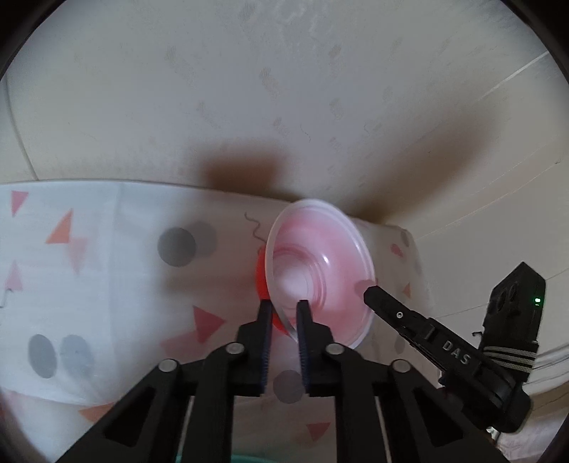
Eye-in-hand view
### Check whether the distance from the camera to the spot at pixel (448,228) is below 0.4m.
Nope

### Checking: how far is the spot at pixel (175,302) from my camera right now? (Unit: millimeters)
134mm

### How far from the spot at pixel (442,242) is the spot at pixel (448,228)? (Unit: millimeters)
64mm

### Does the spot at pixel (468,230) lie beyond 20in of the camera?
Yep

